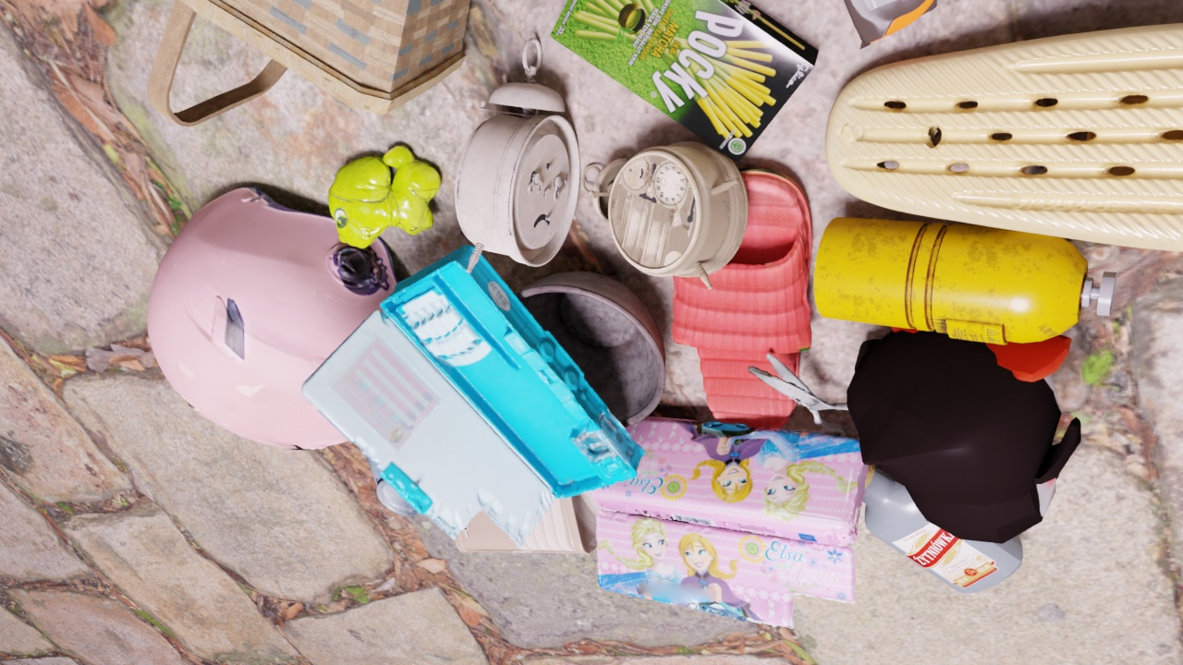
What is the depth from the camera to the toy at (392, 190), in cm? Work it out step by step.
Edges: (329, 189), (440, 189)
Physical size across the line of sight ~ 8.8 cm
Apparent size = 440 - 329 = 111 px
Focal length ~ 850 px
Distance from the camera = focal length * physical size / apparent size = 850 * 8.8 / 111 = 67.4 cm
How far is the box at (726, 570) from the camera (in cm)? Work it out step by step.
Edges: (581, 495), (863, 495)
Physical size across the line of sight ~ 22.9 cm
Apparent size = 863 - 581 = 282 px
Distance from the camera = focal length * physical size / apparent size = 850 * 22.9 / 282 = 69.0 cm
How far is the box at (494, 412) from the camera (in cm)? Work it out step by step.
Edges: (405, 278), (591, 490)
Physical size across the line of sight ~ 22.1 cm
Apparent size = sqrt((591 - 405)**2 + (490 - 278)**2) = 282 px
Distance from the camera = focal length * physical size / apparent size = 850 * 22.1 / 282 = 66.6 cm
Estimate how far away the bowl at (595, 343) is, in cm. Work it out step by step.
Edges: (546, 276), (654, 408)
Physical size across the line of sight ~ 13.8 cm
Apparent size = sqrt((654 - 546)**2 + (408 - 276)**2) = 171 px
Distance from the camera = focal length * physical size / apparent size = 850 * 13.8 / 171 = 68.6 cm
